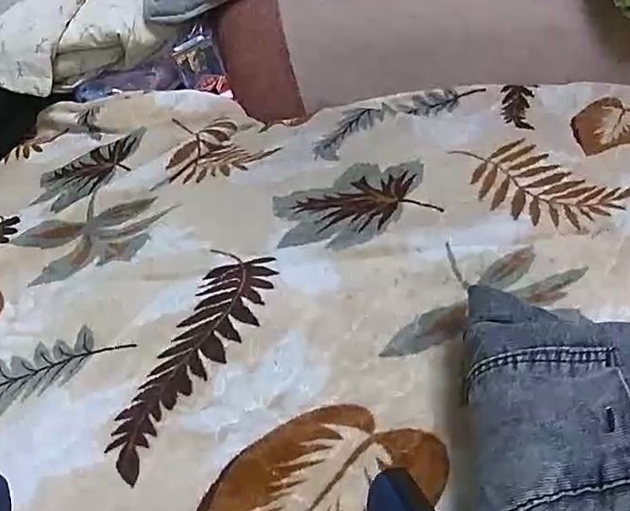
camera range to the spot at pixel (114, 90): 0.737 m
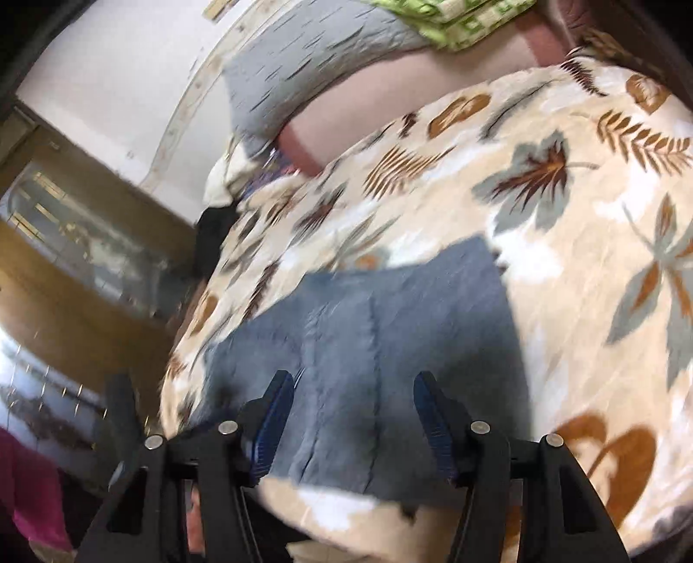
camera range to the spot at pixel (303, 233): 0.489 m
